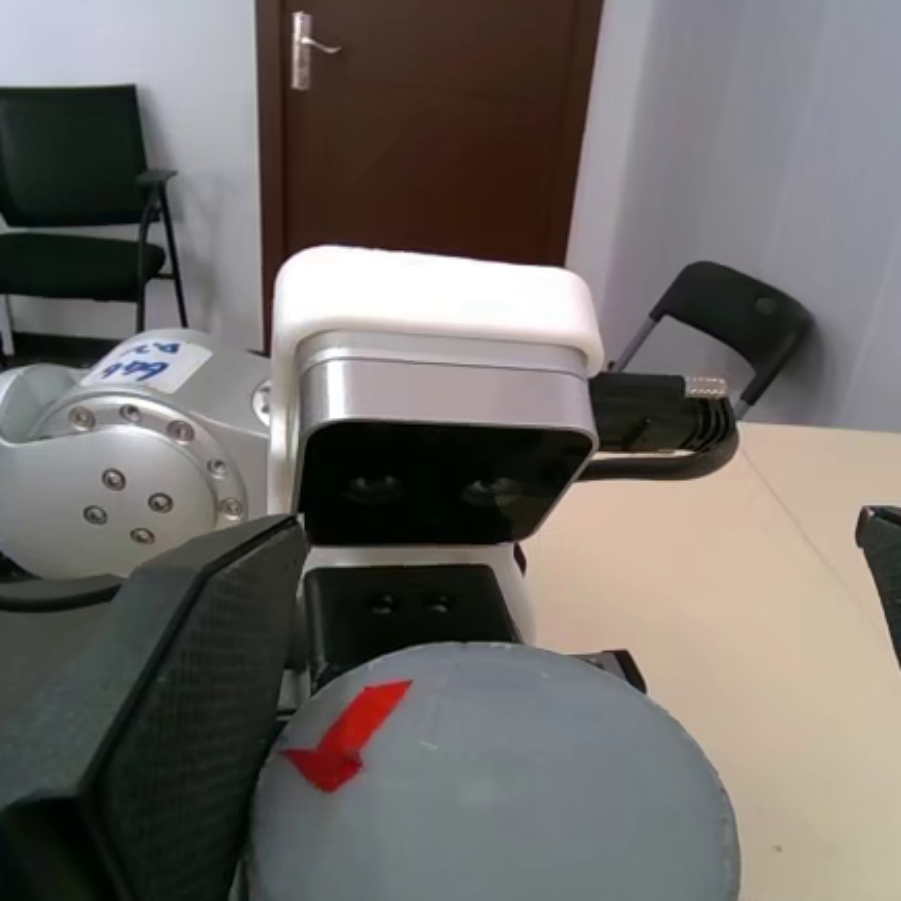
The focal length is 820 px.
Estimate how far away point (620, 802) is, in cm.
8.1
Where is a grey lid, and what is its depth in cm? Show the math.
Position in the image: (529, 837)
Edge pixels: (253, 819), (732, 819)
Span in pixels = 732 − 253 = 479 px
Real span ≈ 4.7 cm
Depth = focal length × real span ÷ span in pixels = 820 × 4.7 ÷ 479 = 8.0 cm
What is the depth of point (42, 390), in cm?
20.9
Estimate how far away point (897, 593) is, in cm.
9.4
